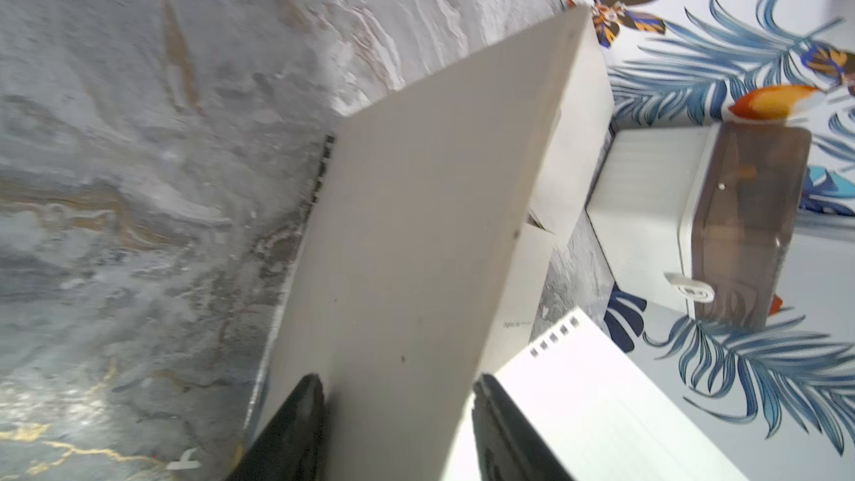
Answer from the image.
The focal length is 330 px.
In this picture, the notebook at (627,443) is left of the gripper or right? right
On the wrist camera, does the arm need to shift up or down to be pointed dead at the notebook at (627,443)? down
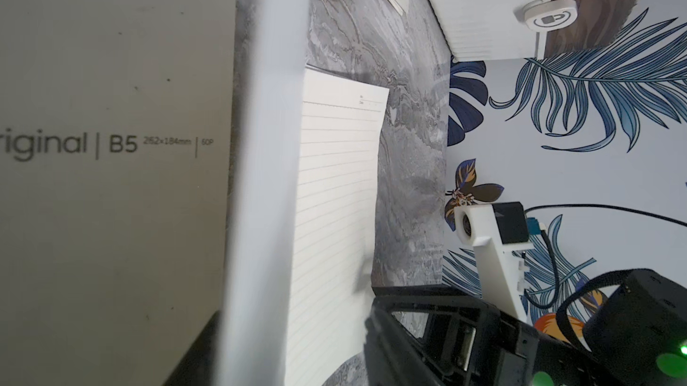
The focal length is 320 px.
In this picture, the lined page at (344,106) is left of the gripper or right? right
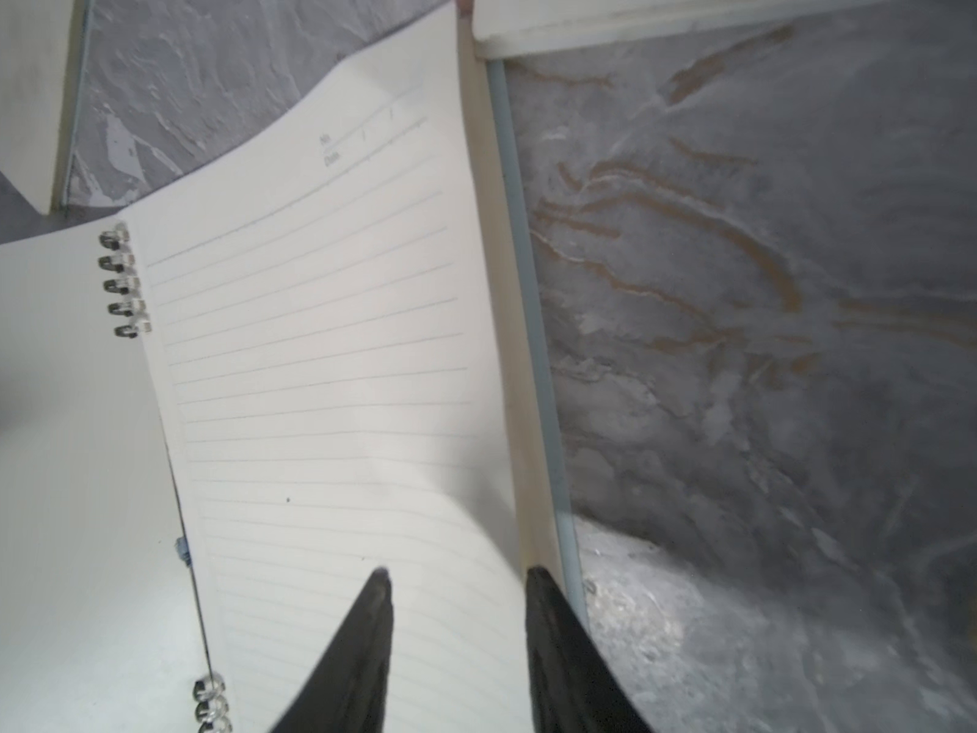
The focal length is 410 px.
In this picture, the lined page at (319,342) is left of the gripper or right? left
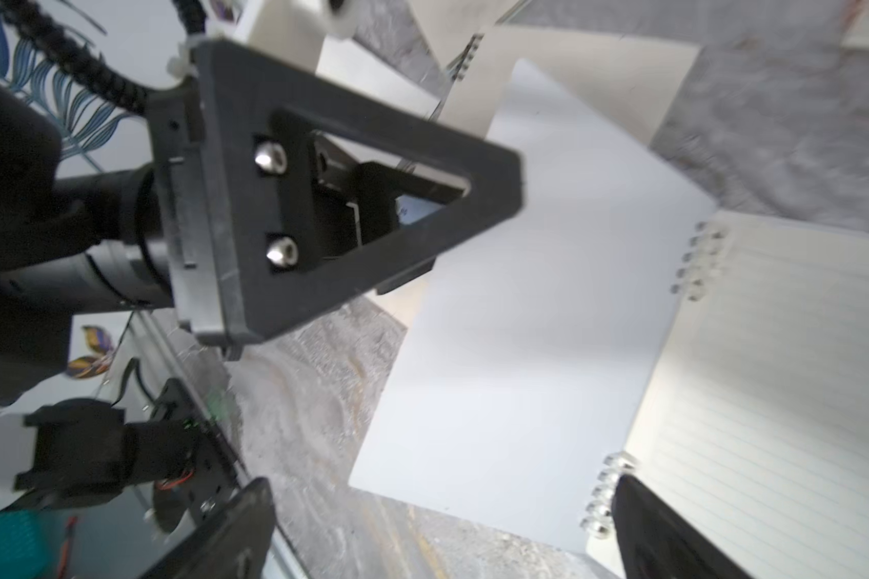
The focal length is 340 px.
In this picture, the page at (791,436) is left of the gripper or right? right
